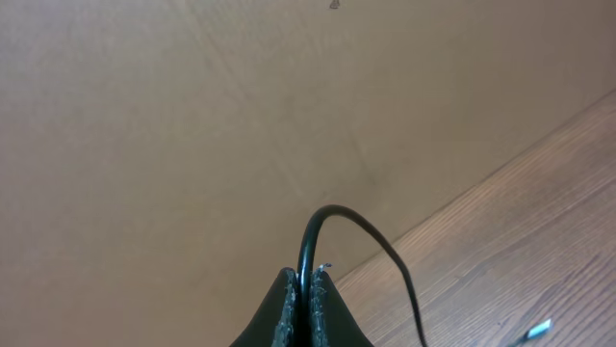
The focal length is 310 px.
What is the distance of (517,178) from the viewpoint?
2.334 ft

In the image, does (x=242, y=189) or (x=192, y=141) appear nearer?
(x=192, y=141)

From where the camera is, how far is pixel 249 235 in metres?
0.589

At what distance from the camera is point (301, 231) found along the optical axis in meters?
0.625

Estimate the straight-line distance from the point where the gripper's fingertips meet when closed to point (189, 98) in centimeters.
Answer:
42.1

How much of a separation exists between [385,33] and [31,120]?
518mm

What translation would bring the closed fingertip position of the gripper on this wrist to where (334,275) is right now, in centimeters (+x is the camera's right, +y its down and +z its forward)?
(5.9, 19.6, 61.7)

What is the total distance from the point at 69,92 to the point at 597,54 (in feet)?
3.293

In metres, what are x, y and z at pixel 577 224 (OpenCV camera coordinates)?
(0.510, 0.095, 0.587)

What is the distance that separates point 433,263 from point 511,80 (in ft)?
1.346

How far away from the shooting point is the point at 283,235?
615 millimetres

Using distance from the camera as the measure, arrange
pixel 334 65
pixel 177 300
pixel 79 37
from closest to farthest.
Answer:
pixel 79 37, pixel 334 65, pixel 177 300

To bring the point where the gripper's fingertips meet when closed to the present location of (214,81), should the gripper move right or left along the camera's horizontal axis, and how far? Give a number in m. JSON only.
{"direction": "left", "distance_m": 0.137}

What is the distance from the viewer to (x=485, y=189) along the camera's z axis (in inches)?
28.70

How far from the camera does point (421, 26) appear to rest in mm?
520

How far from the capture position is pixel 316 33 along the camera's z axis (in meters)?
0.471

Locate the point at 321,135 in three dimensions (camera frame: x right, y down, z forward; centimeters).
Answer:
(2.3, -6.7, 54.9)

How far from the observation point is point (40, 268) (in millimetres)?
482

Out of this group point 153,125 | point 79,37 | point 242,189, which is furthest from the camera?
point 242,189

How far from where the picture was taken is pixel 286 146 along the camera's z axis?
1.755 ft

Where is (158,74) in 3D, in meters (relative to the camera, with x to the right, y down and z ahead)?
(-0.206, -0.135, 0.425)

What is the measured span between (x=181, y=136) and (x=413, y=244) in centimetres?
53.6

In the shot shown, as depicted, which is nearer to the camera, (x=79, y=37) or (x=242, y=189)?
(x=79, y=37)

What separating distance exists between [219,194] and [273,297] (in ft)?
1.575

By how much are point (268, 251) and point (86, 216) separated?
1.015 ft

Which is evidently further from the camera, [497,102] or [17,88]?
[497,102]

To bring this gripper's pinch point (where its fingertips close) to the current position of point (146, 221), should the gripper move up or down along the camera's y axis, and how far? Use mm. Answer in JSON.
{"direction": "down", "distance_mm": 43}
